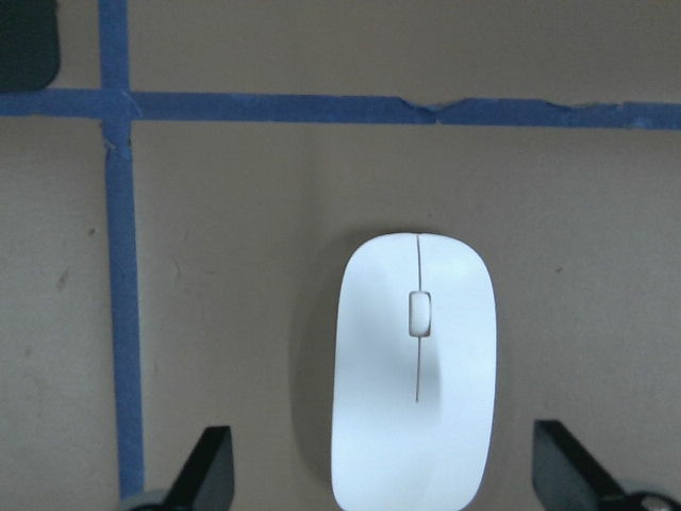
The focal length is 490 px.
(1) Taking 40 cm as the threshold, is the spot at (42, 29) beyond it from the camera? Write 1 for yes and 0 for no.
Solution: 0
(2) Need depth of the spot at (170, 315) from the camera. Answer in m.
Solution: 0.187
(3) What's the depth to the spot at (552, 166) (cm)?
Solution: 18.7
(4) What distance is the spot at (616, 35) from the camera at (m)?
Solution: 0.182
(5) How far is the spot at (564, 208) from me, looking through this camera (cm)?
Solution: 18.9
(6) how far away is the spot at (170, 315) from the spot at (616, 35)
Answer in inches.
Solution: 7.8
